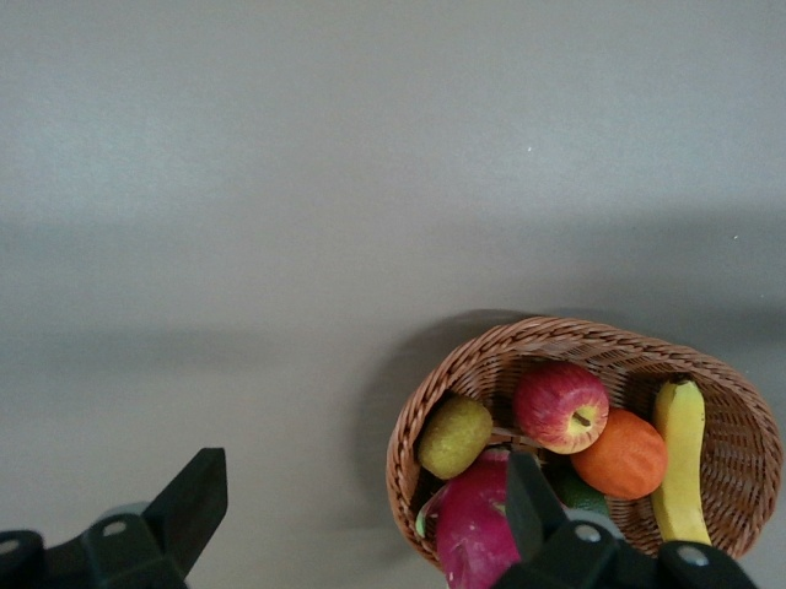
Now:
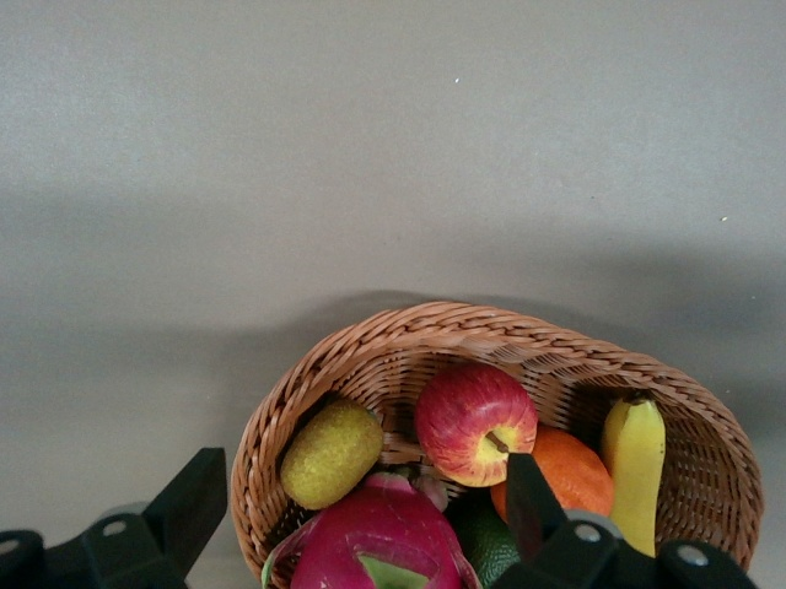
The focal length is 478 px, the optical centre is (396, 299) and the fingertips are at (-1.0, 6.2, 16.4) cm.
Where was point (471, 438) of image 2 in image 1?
[565, 416]
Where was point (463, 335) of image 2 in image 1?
[550, 340]
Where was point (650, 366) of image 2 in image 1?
[690, 354]
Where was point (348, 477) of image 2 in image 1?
[474, 451]
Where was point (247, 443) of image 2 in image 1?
[400, 431]
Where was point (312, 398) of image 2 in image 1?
[441, 395]
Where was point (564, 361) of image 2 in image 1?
[624, 355]
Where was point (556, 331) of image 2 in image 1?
[620, 333]
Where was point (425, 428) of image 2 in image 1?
[526, 412]
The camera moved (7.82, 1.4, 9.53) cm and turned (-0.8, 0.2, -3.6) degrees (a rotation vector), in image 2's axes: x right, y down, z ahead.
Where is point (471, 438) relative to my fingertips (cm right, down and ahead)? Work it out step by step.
Same point in image 1: (565, 416)
Lens distortion: small
With the camera's turn undone = (565, 416) rotated by (0.8, -0.2, 3.6) degrees = (555, 419)
Parallax in x = 555 - 471 = 84 px
Pixels from centre = 555 - 396 = 159 px
Depth = (focal length * move right - pixels from centre * move ahead) / parallax = (478 * 7.82 - 159 * 9.53) / 84 = (3737.96 - 1515.27) / 84 = 2222.69 / 84 = 26.5 cm
Right of the camera = (x - centre x) * depth / focal length = (471 - 396) * 26.5 / 478 = 4.2 cm
Down from the camera = (y - centre y) * depth / focal length = (438 - 299) * 26.5 / 478 = 7.7 cm
From the fingertips = (right, down, depth) - fingertips = (4.2, 7.7, 26.5) - (-1.0, 6.2, 16.4) = (5.2, 1.5, 10.1) cm
Between the fingers? no
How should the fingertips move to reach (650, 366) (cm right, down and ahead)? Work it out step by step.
Same point in image 1: (690, 354)
Lens distortion: small, but the parallax is too slight for a reliable depth
Estimated depth: about 27.7 cm
Right of the camera = (x - centre x) * depth / focal length = (650 - 396) * 27.7 / 478 = 14.7 cm
Down from the camera = (y - centre y) * depth / focal length = (366 - 299) * 27.7 / 478 = 3.9 cm
From the fingertips = (right, down, depth) - fingertips = (14.7, 3.9, 27.7) - (-1.0, 6.2, 16.4) = (15.7, -2.3, 11.3) cm
Between the fingers? no
